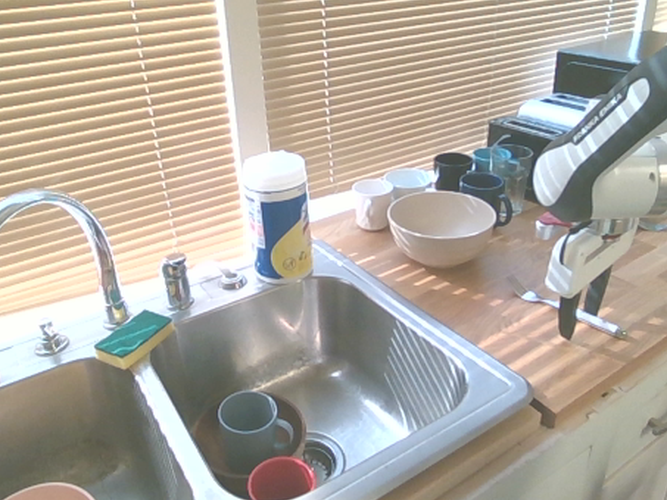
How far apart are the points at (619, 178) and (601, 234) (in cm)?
16.8
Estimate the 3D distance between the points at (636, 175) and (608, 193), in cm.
3.6
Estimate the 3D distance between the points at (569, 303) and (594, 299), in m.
0.105
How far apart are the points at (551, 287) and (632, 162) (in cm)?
20.8
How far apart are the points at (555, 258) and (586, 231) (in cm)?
6.0
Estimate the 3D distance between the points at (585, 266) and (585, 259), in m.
0.010
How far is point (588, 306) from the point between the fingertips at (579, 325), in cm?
4.2
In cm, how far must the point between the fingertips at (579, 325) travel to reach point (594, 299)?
4.9
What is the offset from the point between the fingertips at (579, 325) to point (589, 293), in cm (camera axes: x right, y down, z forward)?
2.3, -4.5, 1.6
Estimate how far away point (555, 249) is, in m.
0.753
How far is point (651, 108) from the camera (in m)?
0.516
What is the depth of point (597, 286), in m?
0.866
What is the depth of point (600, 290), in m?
0.865
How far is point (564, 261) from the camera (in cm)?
74.4
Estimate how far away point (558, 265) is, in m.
0.751
